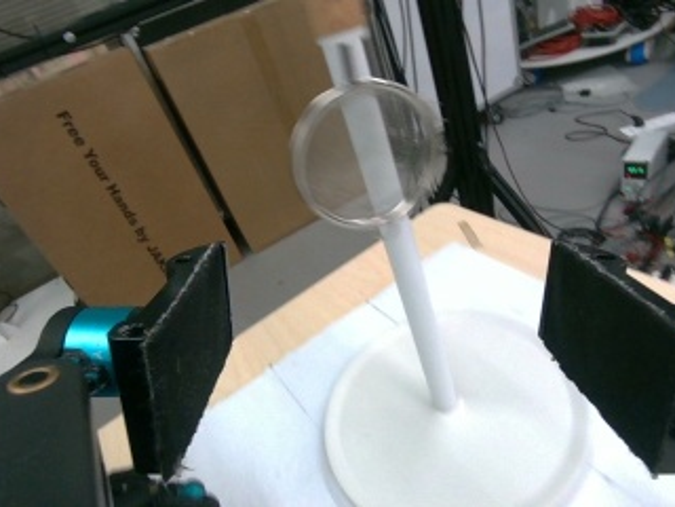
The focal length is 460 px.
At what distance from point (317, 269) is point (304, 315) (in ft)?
4.03

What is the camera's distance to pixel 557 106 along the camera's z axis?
229.0 cm

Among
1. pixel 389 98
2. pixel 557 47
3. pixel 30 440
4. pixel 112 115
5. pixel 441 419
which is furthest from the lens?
pixel 557 47

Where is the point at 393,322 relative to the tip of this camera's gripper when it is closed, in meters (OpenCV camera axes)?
(0.048, 0.063, 0.361)

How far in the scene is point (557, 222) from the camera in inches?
61.94

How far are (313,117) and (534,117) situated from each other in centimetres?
239.0

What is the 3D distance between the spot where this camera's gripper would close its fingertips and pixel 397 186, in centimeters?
11.5

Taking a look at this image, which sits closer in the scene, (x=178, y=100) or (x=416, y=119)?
(x=416, y=119)

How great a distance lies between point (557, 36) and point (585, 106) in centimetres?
59.2

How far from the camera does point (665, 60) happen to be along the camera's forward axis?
231.8cm

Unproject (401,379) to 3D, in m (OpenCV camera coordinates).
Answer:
(0.056, 0.109, 0.399)

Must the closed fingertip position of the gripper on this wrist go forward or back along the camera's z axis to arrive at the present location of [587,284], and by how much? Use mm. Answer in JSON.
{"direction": "back", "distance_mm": 27}

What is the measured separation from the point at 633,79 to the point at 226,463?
8.687ft

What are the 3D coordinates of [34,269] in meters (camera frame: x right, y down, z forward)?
(-1.475, 0.078, 2.215)

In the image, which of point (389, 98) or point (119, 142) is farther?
point (119, 142)

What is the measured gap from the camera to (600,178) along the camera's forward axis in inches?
66.69

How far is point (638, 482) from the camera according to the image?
28.7 centimetres

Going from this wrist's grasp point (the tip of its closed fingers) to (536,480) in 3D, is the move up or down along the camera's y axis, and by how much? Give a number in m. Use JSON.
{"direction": "down", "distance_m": 0.138}

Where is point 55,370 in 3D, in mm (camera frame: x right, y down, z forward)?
(-38, 16, 62)

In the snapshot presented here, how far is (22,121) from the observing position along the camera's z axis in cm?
148.4

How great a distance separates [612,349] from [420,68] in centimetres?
147.5

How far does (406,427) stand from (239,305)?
147.3cm

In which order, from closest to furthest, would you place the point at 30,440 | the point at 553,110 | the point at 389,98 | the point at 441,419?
the point at 30,440 → the point at 389,98 → the point at 441,419 → the point at 553,110

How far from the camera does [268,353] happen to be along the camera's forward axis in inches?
20.63

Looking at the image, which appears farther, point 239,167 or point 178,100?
point 239,167

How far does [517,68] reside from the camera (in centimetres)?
236.4

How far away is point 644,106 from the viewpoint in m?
2.01
